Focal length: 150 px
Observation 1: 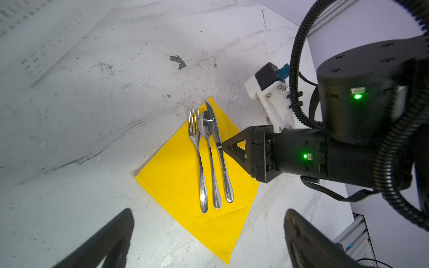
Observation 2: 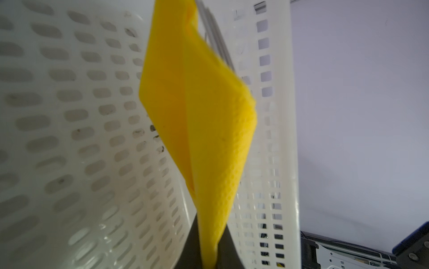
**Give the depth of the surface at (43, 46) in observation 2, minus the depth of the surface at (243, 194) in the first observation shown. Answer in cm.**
-22.5

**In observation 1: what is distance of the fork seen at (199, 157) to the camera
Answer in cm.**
26.7

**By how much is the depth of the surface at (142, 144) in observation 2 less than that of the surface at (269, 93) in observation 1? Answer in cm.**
8.9

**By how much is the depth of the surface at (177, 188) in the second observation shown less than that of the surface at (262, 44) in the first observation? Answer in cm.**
29.1

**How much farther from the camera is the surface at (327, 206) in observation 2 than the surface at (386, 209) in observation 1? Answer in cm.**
19.8

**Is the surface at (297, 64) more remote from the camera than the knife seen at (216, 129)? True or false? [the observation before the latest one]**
false

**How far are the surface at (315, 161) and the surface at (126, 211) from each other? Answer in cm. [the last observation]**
77.6

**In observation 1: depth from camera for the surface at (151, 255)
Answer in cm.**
20.6

